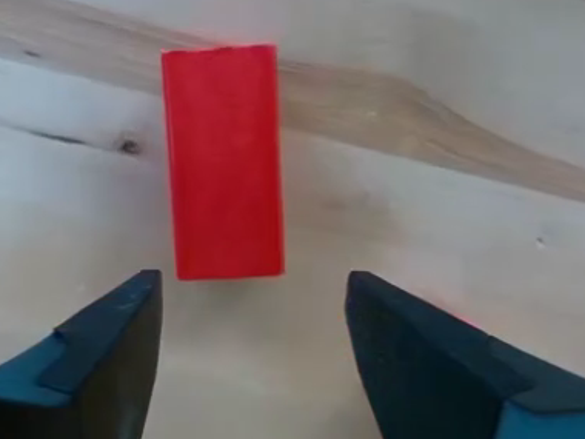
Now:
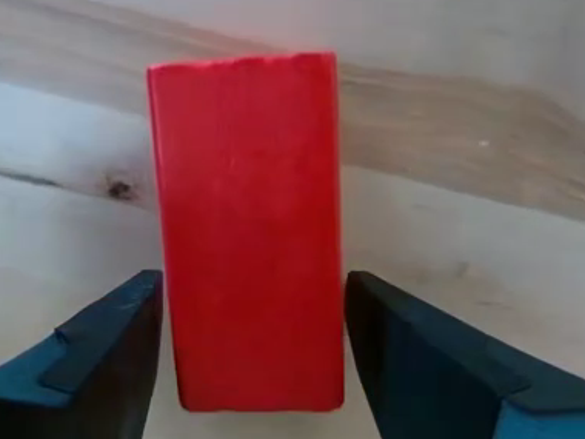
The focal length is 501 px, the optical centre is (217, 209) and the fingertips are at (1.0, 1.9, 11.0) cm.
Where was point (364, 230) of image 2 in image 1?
[295, 172]
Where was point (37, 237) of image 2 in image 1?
[66, 183]
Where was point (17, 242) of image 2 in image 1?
[50, 187]
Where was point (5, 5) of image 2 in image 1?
[49, 14]
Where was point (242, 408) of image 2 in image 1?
[220, 277]
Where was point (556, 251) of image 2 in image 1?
[424, 187]
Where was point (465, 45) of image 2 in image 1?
[355, 47]
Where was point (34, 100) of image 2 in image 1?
[68, 82]
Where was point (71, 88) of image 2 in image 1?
[95, 73]
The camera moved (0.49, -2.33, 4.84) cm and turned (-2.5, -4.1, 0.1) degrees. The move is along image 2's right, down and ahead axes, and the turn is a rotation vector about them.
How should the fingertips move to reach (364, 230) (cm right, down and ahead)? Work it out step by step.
Same point in image 1: (295, 172)
Lens distortion: small
Corrected for the turn = (295, 172) rotated by (2.5, 4.1, -0.1) degrees = (333, 149)
Shift in y = 149 − 230 = -81 px
Pixels from centre = 149 − 209 = -60 px
Depth = (focal length × move down − pixels from centre × move ahead) / shift = (501 × (-2.33) − (-60) × 4.84) / (-81) = (-1167.33 − (-290.4)) / (-81) = -876.93 / (-81) = 10.8 cm
Right of the camera = (x − centre x) × depth / focal length = (364 − 217) × 10.8 / 501 = 3.2 cm
Down from the camera = (y − centre y) × depth / focal length = (230 − 209) × 10.8 / 501 = 0.5 cm
From the fingertips = (right, down, depth) − fingertips = (3.2, 0.5, 10.8) − (1.0, 1.9, 11.0) = (2.2, -1.4, -0.2) cm
Is that point where the fingertips would close? maybe
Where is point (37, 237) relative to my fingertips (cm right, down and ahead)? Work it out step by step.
Same point in image 1: (66, 183)
Lens distortion: small
Corrected for the turn = (66, 183) rotated by (2.5, 4.1, -0.1) degrees = (104, 162)
Shift in y = 162 − 237 = -75 px
Pixels from centre = 162 − 209 = -47 px
Depth = (focal length × move down − pixels from centre × move ahead) / shift = (501 × (-2.33) − (-47) × 4.84) / (-75) = (-1167.33 − (-227.48)) / (-75) = -939.85 / (-75) = 12.5 cm
Right of the camera = (x − centre x) × depth / focal length = (37 − 217) × 12.5 / 501 = -4.5 cm
Down from the camera = (y − centre y) × depth / focal length = (237 − 209) × 12.5 / 501 = 0.7 cm
From the fingertips = (right, down, depth) − fingertips = (-4.5, 0.7, 12.5) − (1.0, 1.9, 11.0) = (-5.5, -1.2, 1.5) cm
Is that point where the fingertips would close? no
